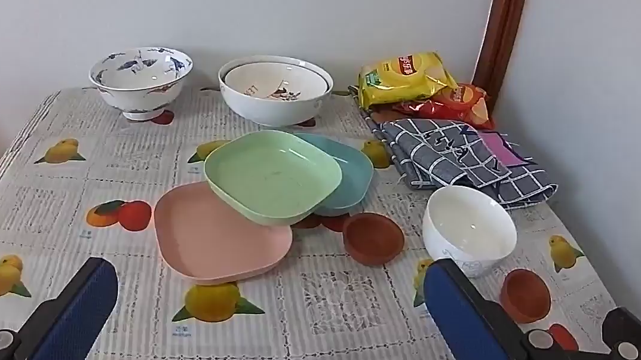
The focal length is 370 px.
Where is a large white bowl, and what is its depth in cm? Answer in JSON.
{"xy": [289, 109], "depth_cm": 55.5}
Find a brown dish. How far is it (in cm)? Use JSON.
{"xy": [372, 238], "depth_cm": 40.5}
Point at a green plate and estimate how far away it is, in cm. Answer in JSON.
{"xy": [272, 176], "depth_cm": 45.1}
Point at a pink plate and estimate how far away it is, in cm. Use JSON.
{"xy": [209, 243], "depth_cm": 39.2}
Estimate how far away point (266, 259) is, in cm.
37.6
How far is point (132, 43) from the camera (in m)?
0.656
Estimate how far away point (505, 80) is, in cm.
73.5
